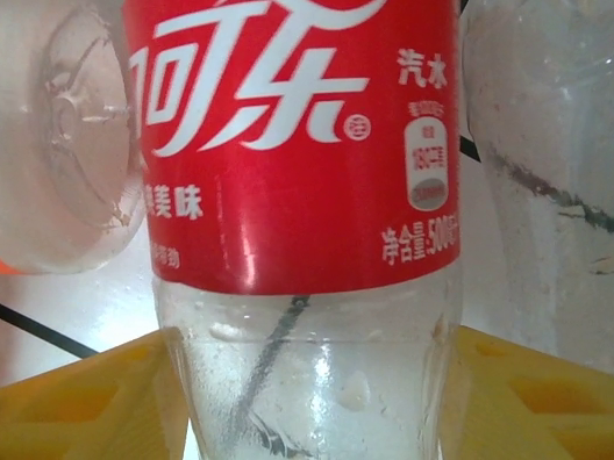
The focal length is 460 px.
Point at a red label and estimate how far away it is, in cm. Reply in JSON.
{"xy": [293, 64], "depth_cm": 5.9}
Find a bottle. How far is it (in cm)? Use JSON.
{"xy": [291, 29], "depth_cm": 5.8}
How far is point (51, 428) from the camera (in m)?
0.058
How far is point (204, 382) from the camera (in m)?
0.073
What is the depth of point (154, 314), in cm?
12.7
